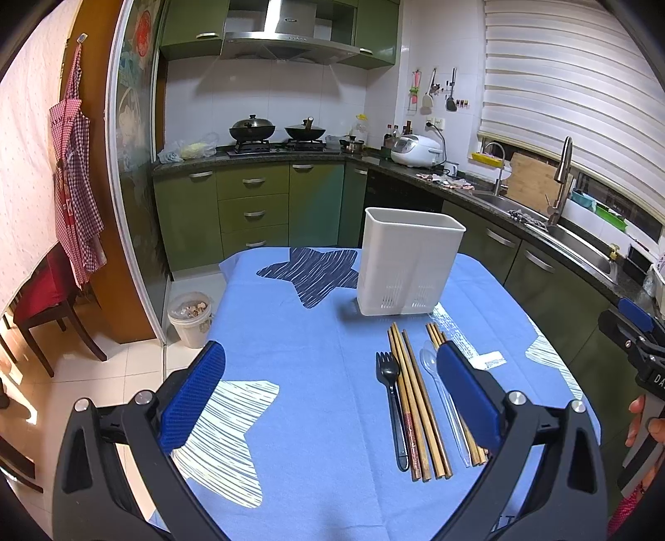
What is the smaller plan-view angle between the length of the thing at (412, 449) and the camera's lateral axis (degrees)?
89

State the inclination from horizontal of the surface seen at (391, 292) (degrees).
89

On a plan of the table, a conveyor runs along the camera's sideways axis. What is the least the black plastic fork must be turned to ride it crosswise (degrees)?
1

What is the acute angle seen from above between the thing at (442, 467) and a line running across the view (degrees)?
86

